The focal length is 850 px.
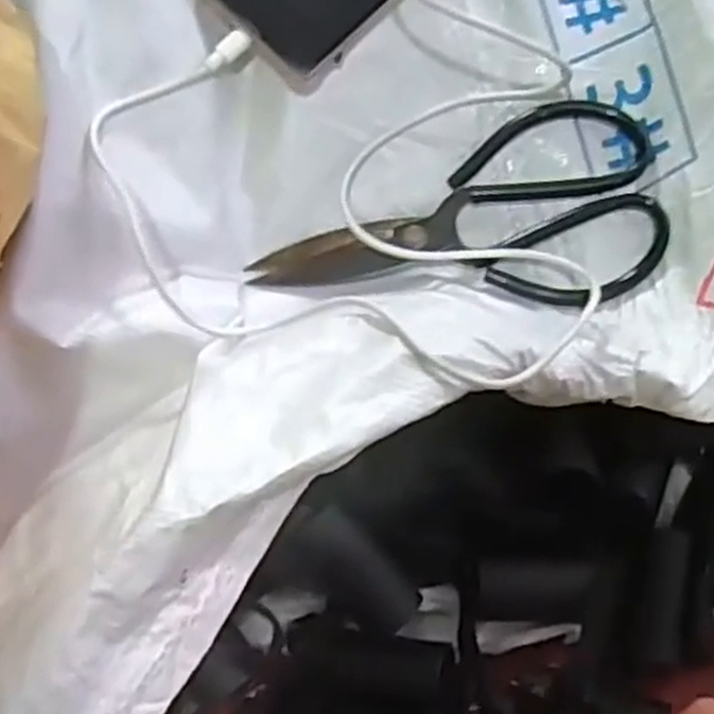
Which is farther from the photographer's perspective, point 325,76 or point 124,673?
point 325,76

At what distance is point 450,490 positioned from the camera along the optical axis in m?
0.394

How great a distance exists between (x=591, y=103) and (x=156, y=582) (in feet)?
1.003

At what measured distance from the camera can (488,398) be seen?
0.397 meters

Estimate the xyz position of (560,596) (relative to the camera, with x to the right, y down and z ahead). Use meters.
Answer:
(0.096, 0.112, 0.395)

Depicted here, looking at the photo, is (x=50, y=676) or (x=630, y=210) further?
(x=630, y=210)

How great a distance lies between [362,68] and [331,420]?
19.4cm

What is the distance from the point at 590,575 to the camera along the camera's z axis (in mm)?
393

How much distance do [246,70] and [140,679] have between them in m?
0.283

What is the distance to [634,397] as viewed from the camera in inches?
14.64

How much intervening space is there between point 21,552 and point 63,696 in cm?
6.6

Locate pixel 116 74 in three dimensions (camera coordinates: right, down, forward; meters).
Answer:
(-0.111, -0.130, 0.393)

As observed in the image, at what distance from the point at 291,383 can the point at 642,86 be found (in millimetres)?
237

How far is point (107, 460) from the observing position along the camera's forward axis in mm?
357

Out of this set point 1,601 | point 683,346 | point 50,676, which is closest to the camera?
point 50,676

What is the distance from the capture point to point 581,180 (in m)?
0.424

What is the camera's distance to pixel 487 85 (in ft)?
1.400

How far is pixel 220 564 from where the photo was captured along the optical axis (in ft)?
1.086

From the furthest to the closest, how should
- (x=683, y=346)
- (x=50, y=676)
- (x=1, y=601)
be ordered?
(x=683, y=346) > (x=1, y=601) > (x=50, y=676)

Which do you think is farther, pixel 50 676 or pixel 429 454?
pixel 429 454

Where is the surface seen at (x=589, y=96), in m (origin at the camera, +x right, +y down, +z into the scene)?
(0.117, -0.131, 0.422)

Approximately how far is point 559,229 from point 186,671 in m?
0.268

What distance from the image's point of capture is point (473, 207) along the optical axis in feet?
1.402
